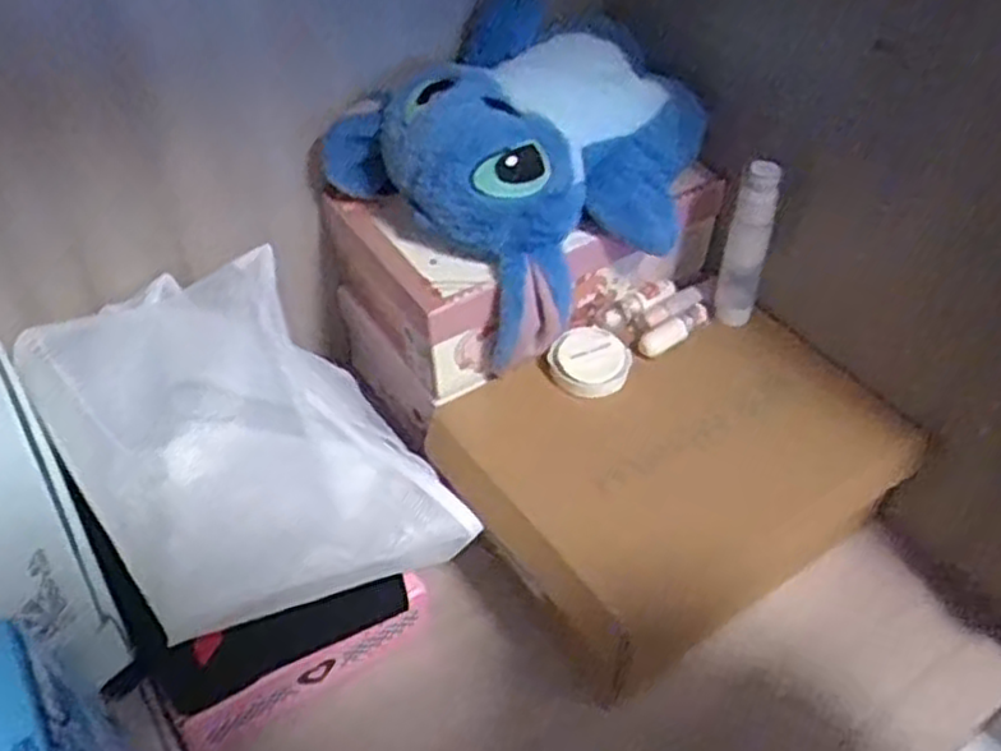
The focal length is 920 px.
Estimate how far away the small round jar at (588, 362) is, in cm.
73.4
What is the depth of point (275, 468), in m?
0.599
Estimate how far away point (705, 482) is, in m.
0.681
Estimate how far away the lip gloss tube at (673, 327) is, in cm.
75.9
